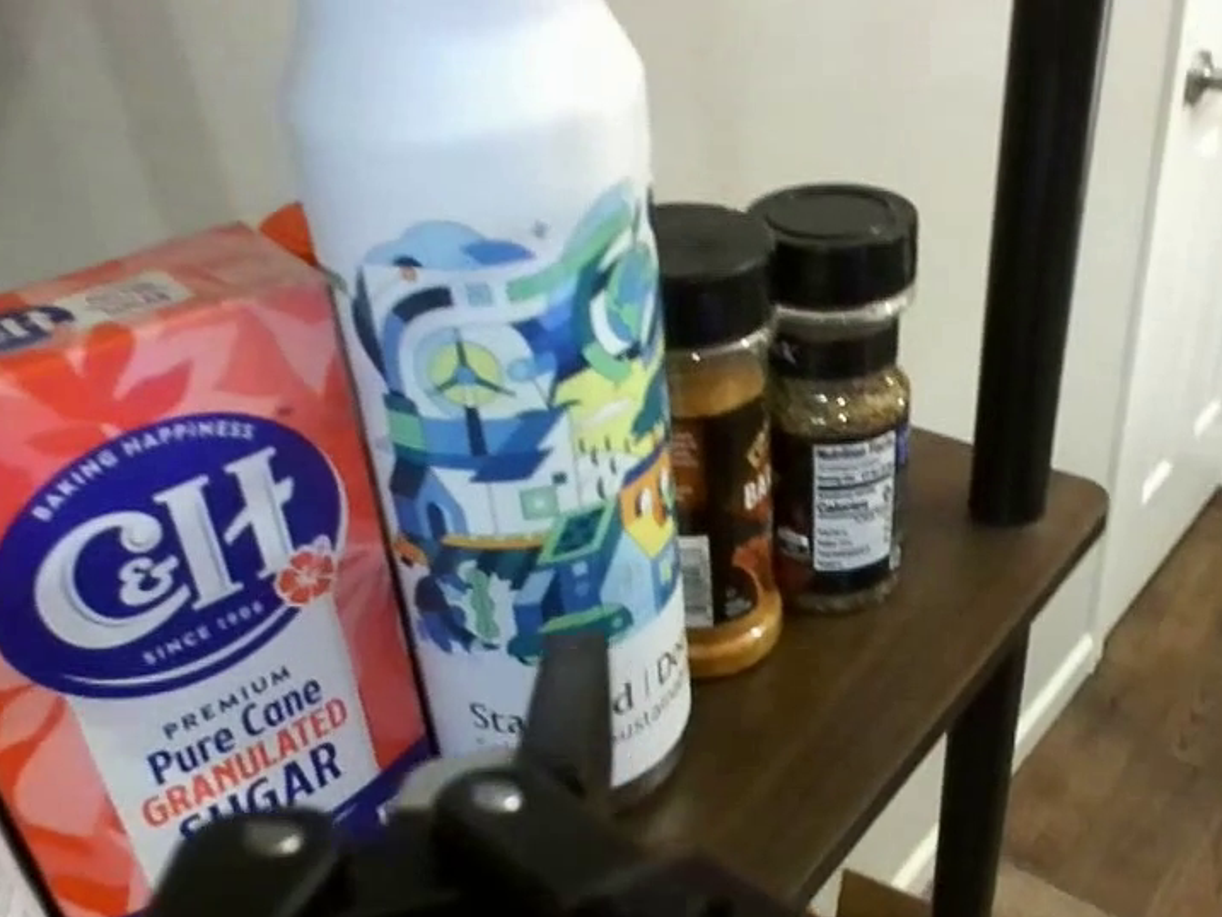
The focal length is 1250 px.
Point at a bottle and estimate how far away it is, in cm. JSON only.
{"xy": [466, 72], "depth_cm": 23.5}
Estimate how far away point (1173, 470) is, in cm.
227.3
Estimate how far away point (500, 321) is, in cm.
26.0
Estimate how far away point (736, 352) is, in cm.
34.5
